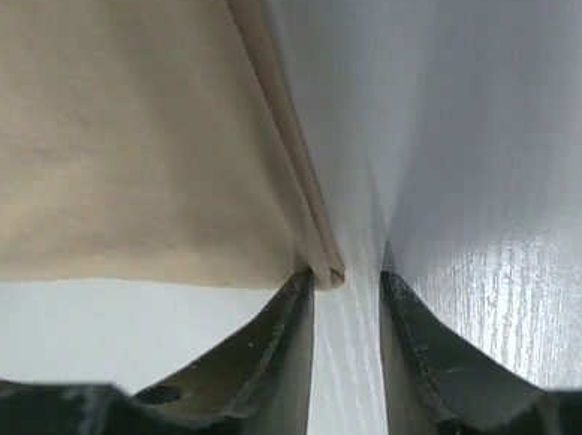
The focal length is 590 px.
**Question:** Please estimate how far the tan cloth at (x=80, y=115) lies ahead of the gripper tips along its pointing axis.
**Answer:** About 2.6cm.

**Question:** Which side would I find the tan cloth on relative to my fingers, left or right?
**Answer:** Left for the tan cloth.

